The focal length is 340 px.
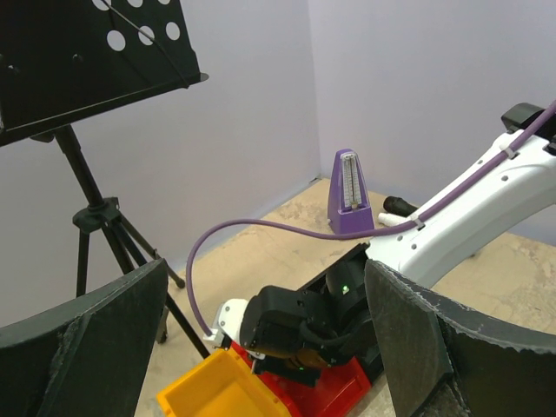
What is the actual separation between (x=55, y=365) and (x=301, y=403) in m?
0.469

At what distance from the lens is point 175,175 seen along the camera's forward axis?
76.5cm

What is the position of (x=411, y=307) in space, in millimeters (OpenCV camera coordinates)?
(36, 27, 96)

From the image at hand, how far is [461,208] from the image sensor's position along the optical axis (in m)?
0.298

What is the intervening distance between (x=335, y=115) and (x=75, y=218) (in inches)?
29.98

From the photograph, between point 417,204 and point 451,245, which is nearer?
point 451,245

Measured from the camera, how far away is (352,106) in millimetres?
950

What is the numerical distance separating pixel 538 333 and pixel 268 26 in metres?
0.903

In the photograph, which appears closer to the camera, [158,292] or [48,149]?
[158,292]

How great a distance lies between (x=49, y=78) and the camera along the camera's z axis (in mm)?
351

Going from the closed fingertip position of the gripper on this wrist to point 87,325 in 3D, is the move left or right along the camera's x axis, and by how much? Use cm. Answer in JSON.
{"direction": "left", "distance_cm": 4.2}

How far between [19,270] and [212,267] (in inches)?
14.33

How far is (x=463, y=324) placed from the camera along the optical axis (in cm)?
7.7

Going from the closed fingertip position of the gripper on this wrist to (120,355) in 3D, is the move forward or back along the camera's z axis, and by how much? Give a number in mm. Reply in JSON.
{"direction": "back", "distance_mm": 45}

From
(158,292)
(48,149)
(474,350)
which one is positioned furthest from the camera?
(48,149)

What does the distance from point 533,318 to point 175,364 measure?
2.051 feet

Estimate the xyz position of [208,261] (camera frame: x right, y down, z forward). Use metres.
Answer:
(-0.180, 0.120, 0.816)

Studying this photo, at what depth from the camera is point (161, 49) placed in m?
0.444

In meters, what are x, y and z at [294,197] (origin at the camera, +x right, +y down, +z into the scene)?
(0.032, -0.041, 1.028)

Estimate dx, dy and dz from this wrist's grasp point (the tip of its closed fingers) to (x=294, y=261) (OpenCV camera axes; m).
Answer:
(0.032, 0.091, 0.627)

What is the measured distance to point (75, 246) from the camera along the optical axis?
2.150ft

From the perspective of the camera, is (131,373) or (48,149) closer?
(131,373)

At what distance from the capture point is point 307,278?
726mm

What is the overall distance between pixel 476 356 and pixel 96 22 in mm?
470

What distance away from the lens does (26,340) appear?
0.216ft

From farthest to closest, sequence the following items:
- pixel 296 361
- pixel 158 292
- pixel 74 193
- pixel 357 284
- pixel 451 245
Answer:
pixel 74 193 → pixel 296 361 → pixel 357 284 → pixel 451 245 → pixel 158 292

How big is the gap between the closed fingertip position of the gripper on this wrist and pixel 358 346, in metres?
0.229
